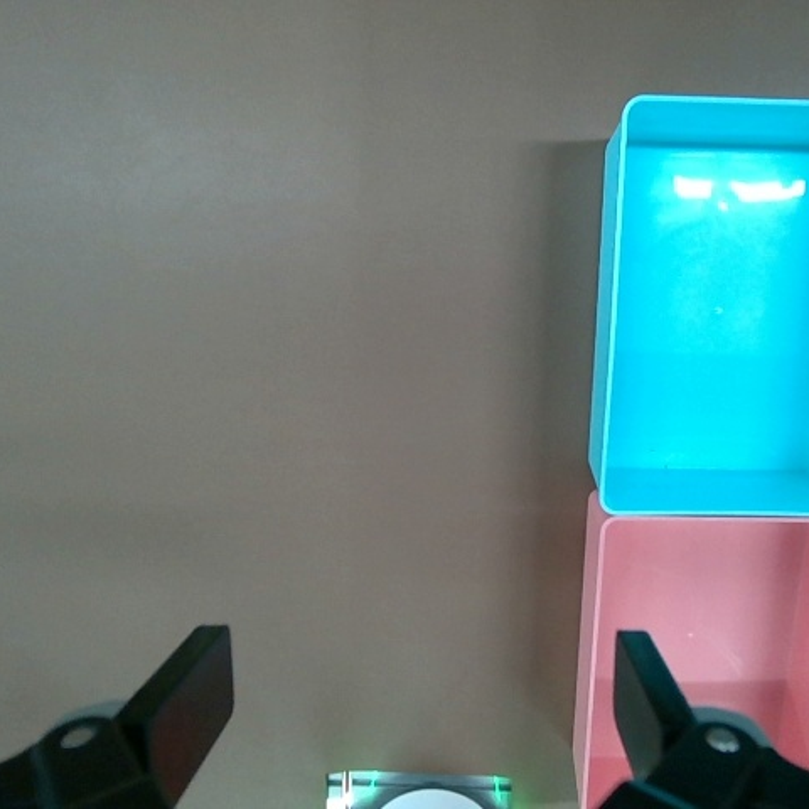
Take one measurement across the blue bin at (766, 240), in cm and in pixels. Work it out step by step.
Real size ≈ 32.1 cm
Opposite edges: (755, 514), (778, 100)
Apparent size = sqrt((778 - 755)^2 + (514 - 100)^2) = 415 px
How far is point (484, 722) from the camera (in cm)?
67.5
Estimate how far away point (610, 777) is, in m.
0.66
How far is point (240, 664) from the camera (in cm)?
65.9
